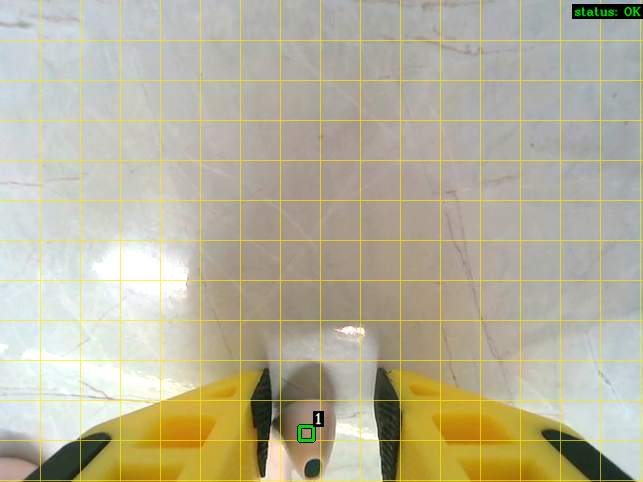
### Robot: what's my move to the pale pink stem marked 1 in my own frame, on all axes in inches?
0.2 left; 0.1 down; 0.3 back

